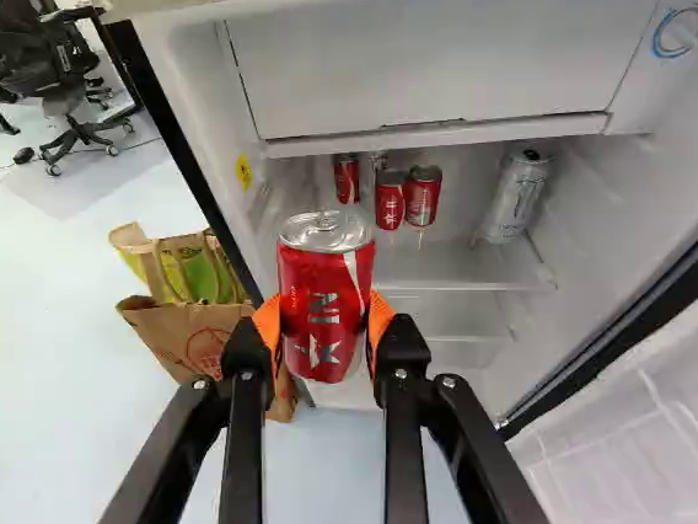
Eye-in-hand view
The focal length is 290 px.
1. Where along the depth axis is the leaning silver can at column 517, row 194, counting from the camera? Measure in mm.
roughly 434 mm
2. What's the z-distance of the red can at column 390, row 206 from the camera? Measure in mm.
roughly 517 mm
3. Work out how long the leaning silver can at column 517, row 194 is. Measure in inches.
roughly 6.1 in
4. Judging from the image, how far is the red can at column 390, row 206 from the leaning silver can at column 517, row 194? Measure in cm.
roughly 19.0 cm
